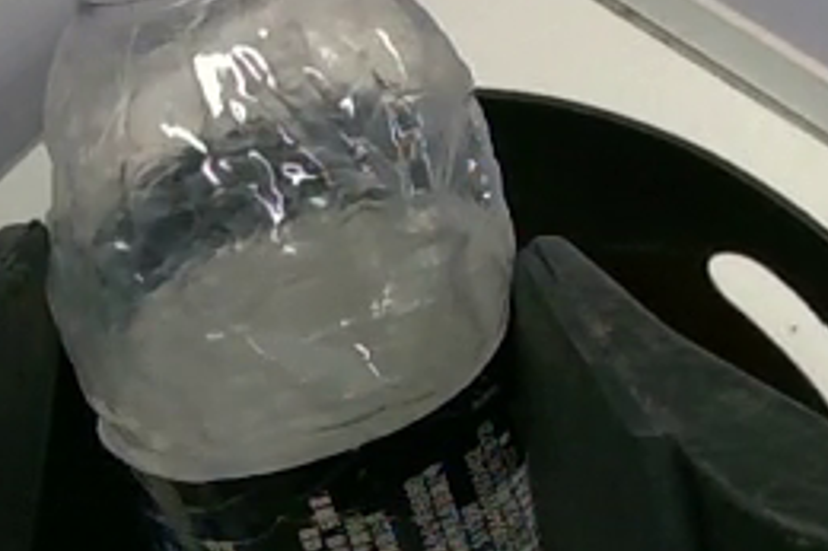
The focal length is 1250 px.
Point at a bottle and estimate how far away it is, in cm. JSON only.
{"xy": [281, 221], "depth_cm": 12.1}
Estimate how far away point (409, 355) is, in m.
0.123
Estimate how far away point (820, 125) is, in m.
0.561
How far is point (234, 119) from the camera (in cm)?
12.2
